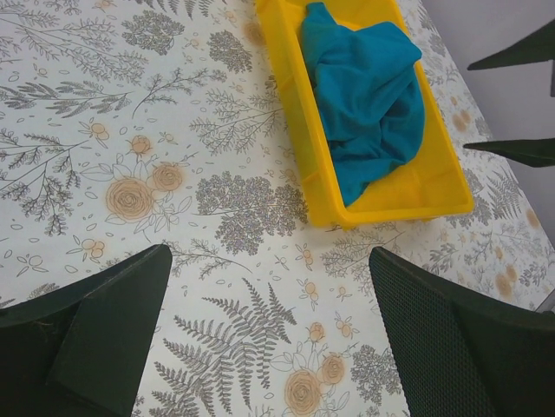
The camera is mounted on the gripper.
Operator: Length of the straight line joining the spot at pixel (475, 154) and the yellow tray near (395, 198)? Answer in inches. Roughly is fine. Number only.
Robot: 11
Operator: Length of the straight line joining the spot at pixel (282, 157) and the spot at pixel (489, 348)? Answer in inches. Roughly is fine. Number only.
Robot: 14
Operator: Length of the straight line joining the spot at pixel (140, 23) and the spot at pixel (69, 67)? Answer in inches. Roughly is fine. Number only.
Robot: 4
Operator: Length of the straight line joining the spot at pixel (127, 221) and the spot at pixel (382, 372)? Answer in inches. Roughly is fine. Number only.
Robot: 12
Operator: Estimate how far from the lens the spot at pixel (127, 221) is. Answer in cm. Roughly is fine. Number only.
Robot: 29
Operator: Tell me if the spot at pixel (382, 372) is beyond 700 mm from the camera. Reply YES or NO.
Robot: NO
